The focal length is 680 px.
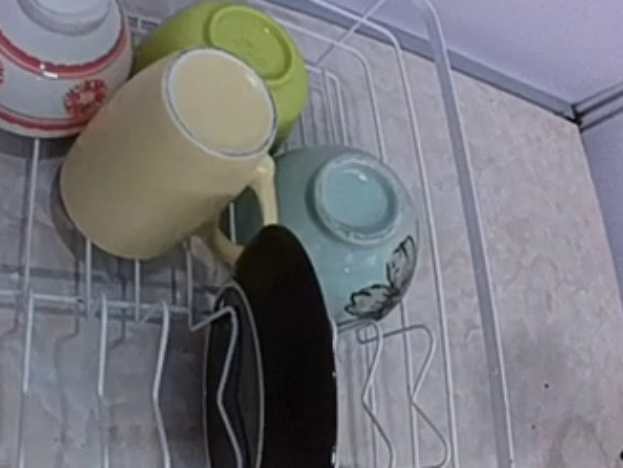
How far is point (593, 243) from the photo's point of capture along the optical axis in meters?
0.75

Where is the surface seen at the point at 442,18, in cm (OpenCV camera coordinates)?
(13.4, -21.2, 64.2)

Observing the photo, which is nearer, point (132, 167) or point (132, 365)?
point (132, 167)

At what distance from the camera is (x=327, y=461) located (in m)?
0.23

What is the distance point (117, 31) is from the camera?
13.24 inches

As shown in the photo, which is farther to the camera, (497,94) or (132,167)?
(497,94)

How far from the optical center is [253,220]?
31.6 cm

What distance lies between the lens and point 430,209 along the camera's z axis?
51.5 cm

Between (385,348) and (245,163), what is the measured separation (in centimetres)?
24.0

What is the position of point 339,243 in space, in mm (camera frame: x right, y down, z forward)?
(15, 5, 359)

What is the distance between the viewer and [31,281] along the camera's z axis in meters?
0.33

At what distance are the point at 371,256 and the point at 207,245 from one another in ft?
0.31

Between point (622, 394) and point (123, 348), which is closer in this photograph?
point (123, 348)

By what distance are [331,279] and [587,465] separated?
416 millimetres

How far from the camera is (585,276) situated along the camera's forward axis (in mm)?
710

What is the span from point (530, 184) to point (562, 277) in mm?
103

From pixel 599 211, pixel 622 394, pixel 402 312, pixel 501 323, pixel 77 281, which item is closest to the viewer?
pixel 77 281

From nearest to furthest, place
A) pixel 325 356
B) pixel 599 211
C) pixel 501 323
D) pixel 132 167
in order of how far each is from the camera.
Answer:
pixel 325 356 < pixel 132 167 < pixel 501 323 < pixel 599 211

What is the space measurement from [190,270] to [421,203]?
23.8cm

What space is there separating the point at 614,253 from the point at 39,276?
75.5 cm

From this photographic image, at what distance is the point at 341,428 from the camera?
43.1 cm

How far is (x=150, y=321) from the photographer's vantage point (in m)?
0.37

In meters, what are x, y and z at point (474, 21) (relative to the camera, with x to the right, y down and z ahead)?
(0.170, -0.214, 0.655)
